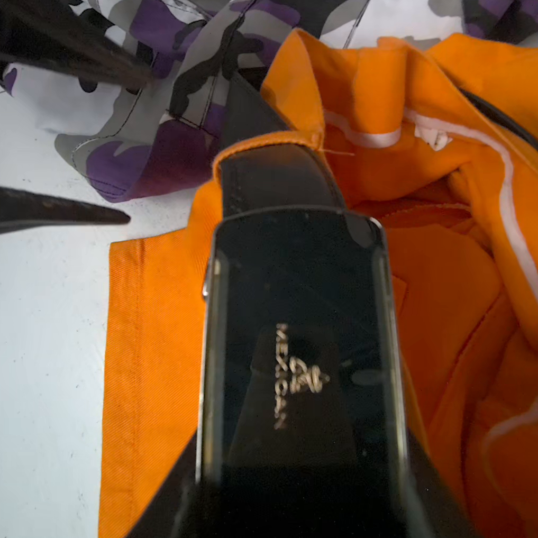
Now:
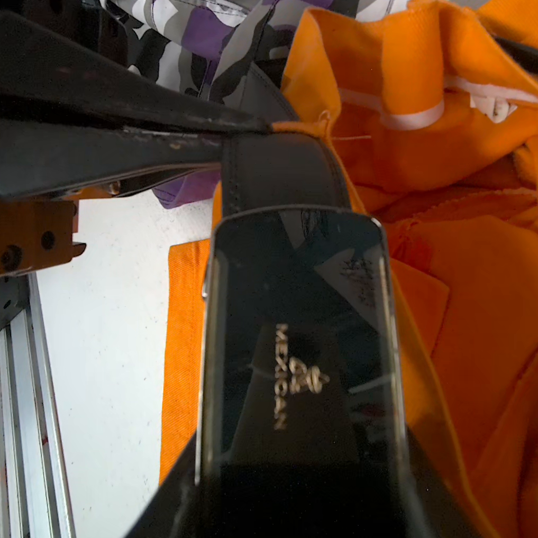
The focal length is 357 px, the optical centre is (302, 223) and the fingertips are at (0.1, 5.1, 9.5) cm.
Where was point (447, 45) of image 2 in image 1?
[409, 81]
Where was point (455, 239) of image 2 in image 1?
[410, 242]
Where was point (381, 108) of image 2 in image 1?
[348, 127]
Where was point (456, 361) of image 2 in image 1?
[413, 342]
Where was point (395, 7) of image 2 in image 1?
[359, 38]
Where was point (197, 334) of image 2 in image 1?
[143, 335]
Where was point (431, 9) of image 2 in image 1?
[402, 50]
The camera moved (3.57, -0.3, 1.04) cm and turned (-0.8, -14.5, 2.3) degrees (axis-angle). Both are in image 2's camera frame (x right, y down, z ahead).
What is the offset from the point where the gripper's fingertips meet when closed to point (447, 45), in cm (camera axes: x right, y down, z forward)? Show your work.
Match in image 1: (409, 81)
Lens distortion: small
With the camera's turn undone = (409, 81) rotated by (0.8, 14.5, -2.3) degrees = (512, 51)
Shift in x = 512 - 447 = 65 px
Pixels from centre = 512 - 302 = 210 px
Depth = (focal length × move right - pixels from centre × move ahead) / shift = (357 × 3.57 - 210 × 1.04) / 65 = (1274.49 - 218.4) / 65 = 1056.09 / 65 = 16.2 cm
Right of the camera ≈ 6.6 cm
Down from the camera ≈ -7.6 cm
Offset = (right, down, depth) - fingertips = (6.6, -7.6, 16.2) - (0.1, 5.1, 9.5) = (6.5, -12.7, 6.7) cm
Between the fingers? no
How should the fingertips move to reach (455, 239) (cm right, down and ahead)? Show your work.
Match in image 1: (410, 242)
Lens distortion: small
With the camera's turn undone = (410, 242) rotated by (0.8, 14.5, -2.3) degrees = (520, 232)
Shift in x = 520 - 455 = 65 px
Pixels from centre = 520 - 302 = 218 px
Depth = (focal length × move right - pixels from centre × move ahead) / shift = (357 × 3.57 - 218 × 1.04) / 65 = (1274.49 - 226.72) / 65 = 1047.77 / 65 = 16.1 cm
Right of the camera = (x - centre x) × depth / focal length = (455 - 302) × 16.1 / 357 = 6.9 cm
Down from the camera = (y - centre y) × depth / focal length = (239 - 223) × 16.1 / 357 = 0.7 cm
Offset = (right, down, depth) - fingertips = (6.9, 0.7, 16.1) - (0.1, 5.1, 9.5) = (6.8, -4.4, 6.6) cm
Between the fingers? no
